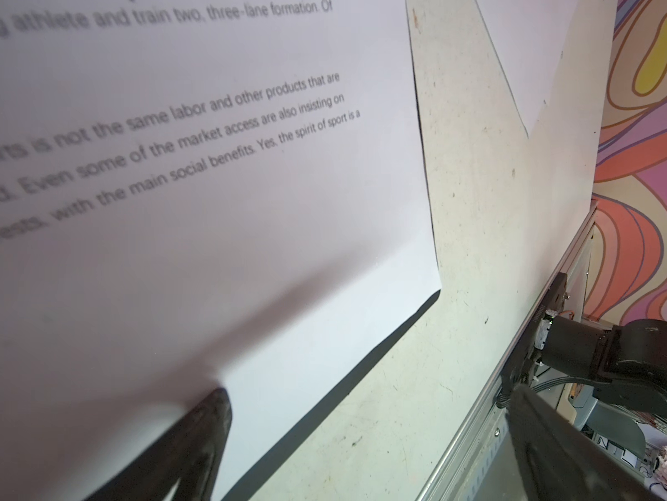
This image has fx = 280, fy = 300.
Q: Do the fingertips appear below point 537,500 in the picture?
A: No.
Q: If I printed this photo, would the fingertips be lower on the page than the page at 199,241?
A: Yes.
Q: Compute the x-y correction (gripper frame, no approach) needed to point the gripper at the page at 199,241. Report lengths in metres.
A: It's 0.049 metres to the left and 0.052 metres up.
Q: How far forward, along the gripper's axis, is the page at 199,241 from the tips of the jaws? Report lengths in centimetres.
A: About 1.4 centimetres, forward only.
